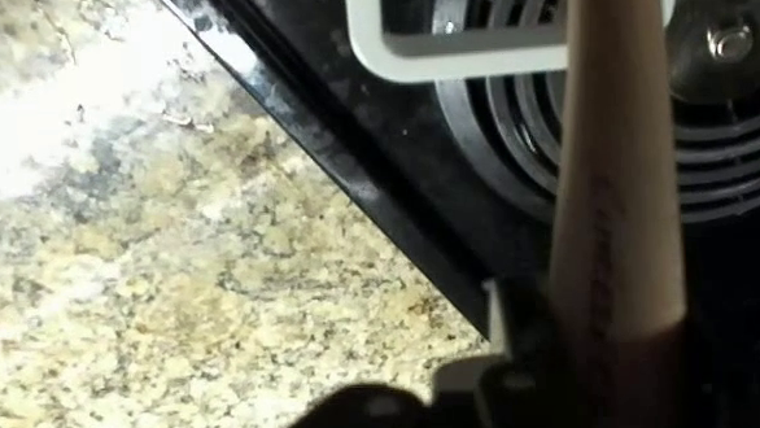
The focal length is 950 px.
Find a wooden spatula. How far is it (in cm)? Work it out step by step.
Position in the image: (619, 260)
Opposite edges: (562, 160), (675, 160)
Size in the image = 675 - 562 = 113 px
Physical size ≈ 1.8 cm
Distance = focal length * physical size / size in the image = 950 * 1.8 / 113 = 15.1 cm
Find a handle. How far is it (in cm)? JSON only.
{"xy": [475, 52], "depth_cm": 23.3}
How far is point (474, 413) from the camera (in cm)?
12.9
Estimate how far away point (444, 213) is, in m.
0.424
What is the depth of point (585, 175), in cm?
15.3
